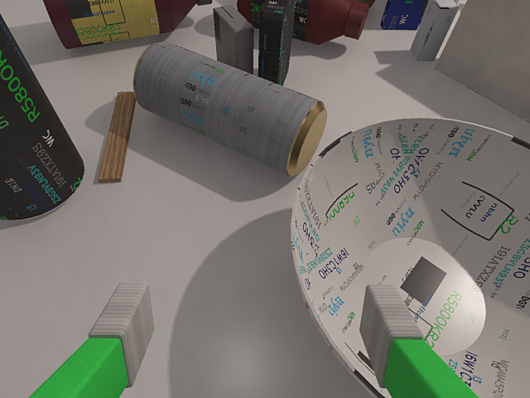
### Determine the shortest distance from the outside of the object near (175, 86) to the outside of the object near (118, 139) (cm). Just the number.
1.4

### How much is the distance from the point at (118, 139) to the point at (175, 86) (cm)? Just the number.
6.3

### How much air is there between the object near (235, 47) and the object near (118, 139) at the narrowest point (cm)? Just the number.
7.2

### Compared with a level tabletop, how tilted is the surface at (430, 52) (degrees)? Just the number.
90

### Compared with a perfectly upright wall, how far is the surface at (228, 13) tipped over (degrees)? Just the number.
90

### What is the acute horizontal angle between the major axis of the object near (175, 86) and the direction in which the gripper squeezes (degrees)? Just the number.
30

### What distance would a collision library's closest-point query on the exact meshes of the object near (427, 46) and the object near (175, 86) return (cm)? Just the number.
15.8

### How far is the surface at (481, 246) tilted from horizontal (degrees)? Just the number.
38

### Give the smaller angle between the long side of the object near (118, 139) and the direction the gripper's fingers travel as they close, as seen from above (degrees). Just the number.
84

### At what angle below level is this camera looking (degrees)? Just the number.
54

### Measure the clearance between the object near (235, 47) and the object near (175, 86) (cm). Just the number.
0.9

